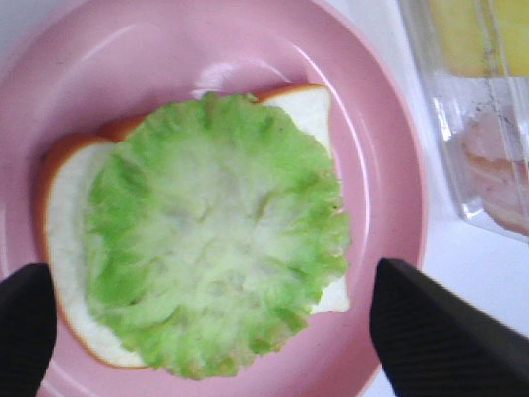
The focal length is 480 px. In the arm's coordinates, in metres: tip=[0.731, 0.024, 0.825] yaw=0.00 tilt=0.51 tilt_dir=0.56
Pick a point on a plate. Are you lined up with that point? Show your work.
Plate: at (156, 34)
Where the gripper would land: (137, 239)
Offset right in the image ~ 0.015 m
Offset up in the image ~ 0.077 m
Image right, in the arm's axes = (cos(yaw), sin(yaw)) = (cos(0.00), sin(0.00)) = (1.000, 0.000)
Image up, in the arm's axes = (-sin(yaw), cos(yaw)) = (0.000, 1.000)
Move = offset right * image right + offset up * image up = 0.015 * (1.000, 0.000) + 0.077 * (0.000, 1.000) = (0.015, 0.077) m
New position = tip + move = (0.731, 0.024) + (0.015, 0.077) = (0.746, 0.101) m
Distance to move = sqrt(0.015**2 + 0.077**2) = 0.078 m
Lined up (within 0.02 m)? 0.078 >= 0.02, so no
